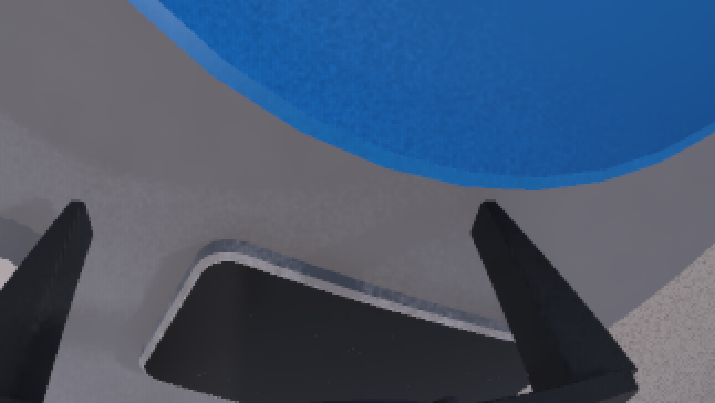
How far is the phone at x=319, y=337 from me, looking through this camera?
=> 15.2 cm
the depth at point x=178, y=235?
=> 12.9 cm
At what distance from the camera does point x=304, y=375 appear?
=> 16.5 cm
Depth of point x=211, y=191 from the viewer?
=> 12.1 cm
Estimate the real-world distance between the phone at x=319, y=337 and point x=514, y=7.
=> 10.9 cm
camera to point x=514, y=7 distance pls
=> 9.2 cm
